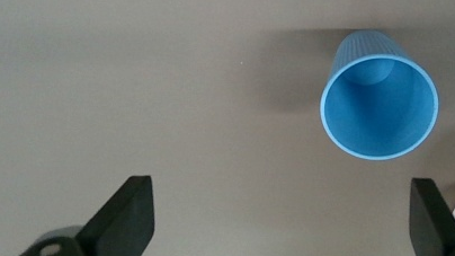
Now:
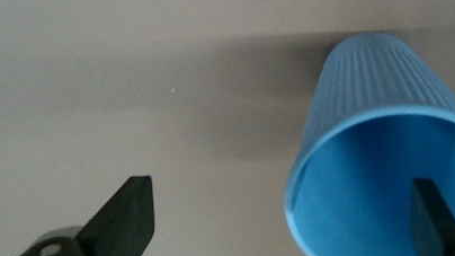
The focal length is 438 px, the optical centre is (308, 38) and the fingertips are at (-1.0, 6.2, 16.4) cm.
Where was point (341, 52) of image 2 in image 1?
[347, 39]
